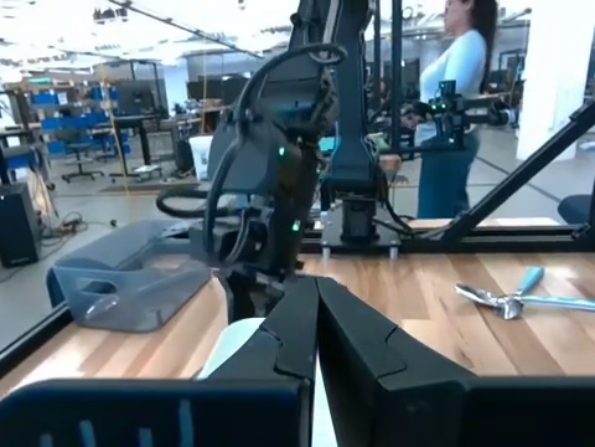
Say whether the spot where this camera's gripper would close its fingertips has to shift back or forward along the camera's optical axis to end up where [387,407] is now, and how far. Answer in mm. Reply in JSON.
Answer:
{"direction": "back", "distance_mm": 54}

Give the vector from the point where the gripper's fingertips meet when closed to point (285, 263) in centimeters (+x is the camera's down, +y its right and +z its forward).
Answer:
(1.7, -1.7, 25.8)

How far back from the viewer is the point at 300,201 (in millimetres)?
366

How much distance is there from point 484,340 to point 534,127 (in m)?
4.403

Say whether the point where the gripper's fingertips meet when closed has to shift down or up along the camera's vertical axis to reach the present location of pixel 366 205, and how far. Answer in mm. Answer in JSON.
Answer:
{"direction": "up", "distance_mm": 49}

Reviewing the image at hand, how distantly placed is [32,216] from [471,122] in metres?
3.278

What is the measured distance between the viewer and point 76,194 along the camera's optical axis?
5.018 m

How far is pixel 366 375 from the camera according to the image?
0.209ft

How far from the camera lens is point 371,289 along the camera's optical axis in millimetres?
545

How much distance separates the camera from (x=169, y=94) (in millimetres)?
5075

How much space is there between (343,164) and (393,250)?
0.156m

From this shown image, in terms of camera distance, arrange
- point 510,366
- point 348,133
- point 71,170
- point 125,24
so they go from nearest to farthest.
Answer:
1. point 510,366
2. point 348,133
3. point 125,24
4. point 71,170

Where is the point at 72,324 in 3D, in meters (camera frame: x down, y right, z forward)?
(0.126, -0.282, 0.487)

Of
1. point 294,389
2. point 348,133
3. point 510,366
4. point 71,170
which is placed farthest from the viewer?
point 71,170

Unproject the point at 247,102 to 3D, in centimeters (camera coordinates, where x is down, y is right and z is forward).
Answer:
(-9.7, -4.1, 32.3)

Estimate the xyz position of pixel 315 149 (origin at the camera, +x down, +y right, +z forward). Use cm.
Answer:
(-6.8, 1.6, 37.4)

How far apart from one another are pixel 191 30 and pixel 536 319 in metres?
5.155

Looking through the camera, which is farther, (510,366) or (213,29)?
(213,29)

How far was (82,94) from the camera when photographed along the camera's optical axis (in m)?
4.939

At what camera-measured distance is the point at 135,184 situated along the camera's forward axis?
5.298 metres

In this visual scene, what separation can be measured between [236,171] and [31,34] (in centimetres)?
558.2

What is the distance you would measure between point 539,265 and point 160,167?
5.428 meters

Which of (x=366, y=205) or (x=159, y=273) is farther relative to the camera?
(x=366, y=205)

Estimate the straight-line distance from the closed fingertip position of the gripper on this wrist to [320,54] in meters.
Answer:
0.344

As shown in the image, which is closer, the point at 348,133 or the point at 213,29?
the point at 348,133

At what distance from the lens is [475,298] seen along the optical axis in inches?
19.50

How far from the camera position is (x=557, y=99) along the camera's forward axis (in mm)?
3951
